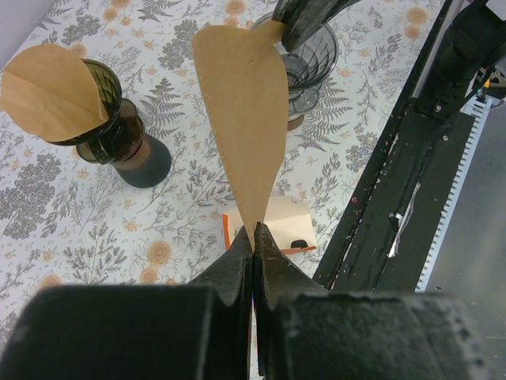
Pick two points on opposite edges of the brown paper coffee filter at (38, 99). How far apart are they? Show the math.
Actual size ≈ 9.4 cm
Endpoints: (9, 114), (90, 73)
Size in the image = √((90 - 9)² + (114 - 73)²) = 91 px
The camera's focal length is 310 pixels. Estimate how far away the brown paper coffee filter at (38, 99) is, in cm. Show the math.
Distance = focal length · actual size / size in the image = 310 · 9.4 / 91 = 32.0 cm
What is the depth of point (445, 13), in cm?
59.5
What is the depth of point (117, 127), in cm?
36.6
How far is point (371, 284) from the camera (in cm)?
47.0
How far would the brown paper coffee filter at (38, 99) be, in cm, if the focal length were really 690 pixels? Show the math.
Distance = focal length · actual size / size in the image = 690 · 9.4 / 91 = 71.3 cm
